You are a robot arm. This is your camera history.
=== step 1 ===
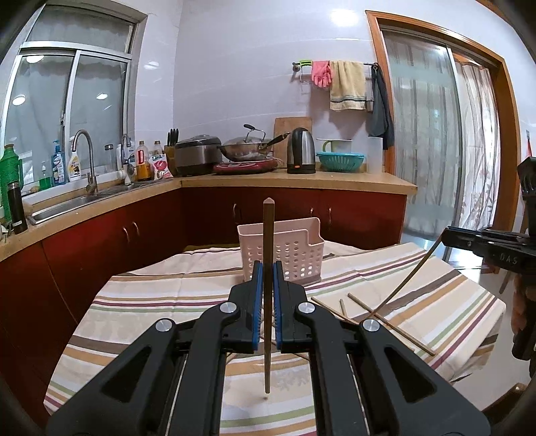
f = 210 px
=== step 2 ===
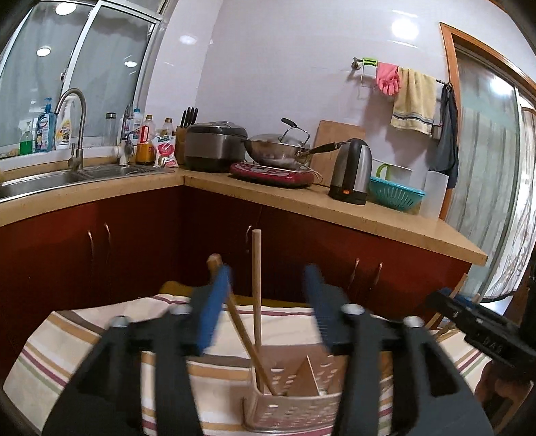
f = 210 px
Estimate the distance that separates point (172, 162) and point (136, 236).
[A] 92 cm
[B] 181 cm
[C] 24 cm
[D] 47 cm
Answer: D
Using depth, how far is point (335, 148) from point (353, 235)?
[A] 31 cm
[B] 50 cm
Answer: A
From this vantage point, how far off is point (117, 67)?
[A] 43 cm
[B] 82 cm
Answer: B
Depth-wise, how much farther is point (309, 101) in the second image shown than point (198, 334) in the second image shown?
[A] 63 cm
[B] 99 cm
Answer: B
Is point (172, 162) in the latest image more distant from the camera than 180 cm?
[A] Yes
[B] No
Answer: B
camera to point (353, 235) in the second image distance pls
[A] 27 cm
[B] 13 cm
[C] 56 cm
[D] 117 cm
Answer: C
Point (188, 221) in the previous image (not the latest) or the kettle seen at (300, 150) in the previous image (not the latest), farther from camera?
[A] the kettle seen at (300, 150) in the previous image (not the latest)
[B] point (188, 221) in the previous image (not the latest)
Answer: B
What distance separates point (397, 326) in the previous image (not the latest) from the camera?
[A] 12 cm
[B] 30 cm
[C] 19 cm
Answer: B
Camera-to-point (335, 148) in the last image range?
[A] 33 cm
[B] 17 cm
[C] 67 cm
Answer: C
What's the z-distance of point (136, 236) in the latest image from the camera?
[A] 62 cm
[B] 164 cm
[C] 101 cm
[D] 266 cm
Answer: A
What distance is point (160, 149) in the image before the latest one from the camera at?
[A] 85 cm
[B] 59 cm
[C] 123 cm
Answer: C
